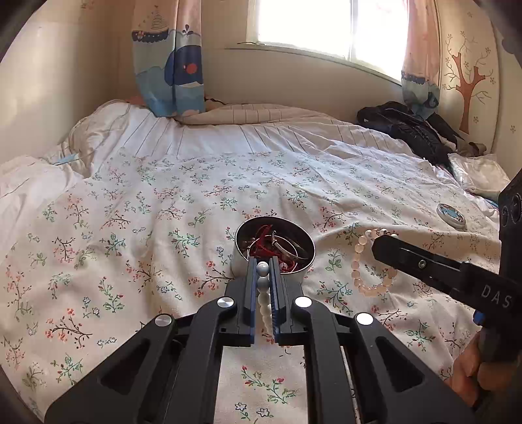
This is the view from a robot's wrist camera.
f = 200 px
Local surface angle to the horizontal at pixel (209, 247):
0°
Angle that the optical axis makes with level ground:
36°
